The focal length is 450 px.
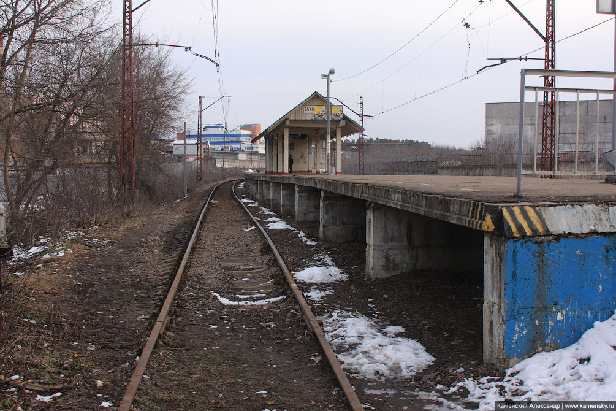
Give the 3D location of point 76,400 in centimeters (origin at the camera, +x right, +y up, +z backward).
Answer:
(-184, -156, -357)

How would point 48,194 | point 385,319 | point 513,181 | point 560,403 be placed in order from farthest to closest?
1. point 48,194
2. point 513,181
3. point 385,319
4. point 560,403

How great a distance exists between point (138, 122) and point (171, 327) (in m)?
19.2

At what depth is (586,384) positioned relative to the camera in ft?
10.5

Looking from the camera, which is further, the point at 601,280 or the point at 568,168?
the point at 568,168

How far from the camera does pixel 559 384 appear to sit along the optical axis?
10.9ft

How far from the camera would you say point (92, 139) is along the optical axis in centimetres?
1595

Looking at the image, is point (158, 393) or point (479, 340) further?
point (479, 340)

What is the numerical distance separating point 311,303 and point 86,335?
2784 mm

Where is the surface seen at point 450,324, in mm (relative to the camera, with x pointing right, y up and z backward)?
(1659, -1378, -5203)

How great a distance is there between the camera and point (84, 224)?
42.8ft

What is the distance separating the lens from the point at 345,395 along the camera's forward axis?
359 cm

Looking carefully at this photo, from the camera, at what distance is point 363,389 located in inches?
150

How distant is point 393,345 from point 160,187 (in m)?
25.1

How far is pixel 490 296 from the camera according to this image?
3883 mm

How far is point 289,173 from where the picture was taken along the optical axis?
2973cm

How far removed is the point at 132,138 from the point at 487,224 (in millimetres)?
15991

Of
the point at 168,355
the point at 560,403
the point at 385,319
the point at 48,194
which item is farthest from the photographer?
the point at 48,194

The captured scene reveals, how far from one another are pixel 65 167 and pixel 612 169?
45.1ft

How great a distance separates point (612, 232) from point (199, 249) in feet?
26.4

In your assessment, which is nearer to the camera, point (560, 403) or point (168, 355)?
point (560, 403)

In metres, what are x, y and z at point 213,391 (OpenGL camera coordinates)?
(-0.80, -1.59, -3.82)

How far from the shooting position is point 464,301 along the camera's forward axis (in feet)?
19.3
